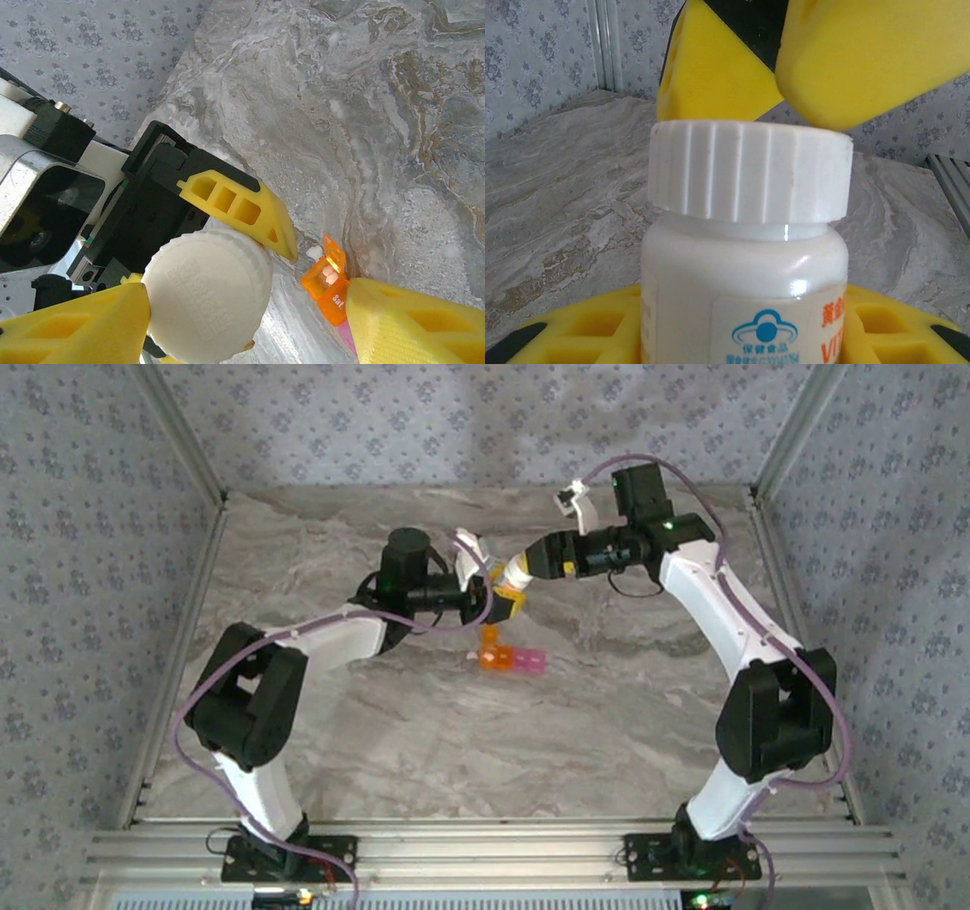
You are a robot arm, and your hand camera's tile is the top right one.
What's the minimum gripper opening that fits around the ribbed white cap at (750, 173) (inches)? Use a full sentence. In reality, the ribbed white cap at (750, 173) is 0.6 inches wide.
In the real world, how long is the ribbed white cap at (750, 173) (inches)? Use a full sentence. In real life, the ribbed white cap at (750, 173) is about 1.5 inches long.
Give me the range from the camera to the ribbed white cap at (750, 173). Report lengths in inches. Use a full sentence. The distance between the lens and the ribbed white cap at (750, 173) is 1.8 inches.
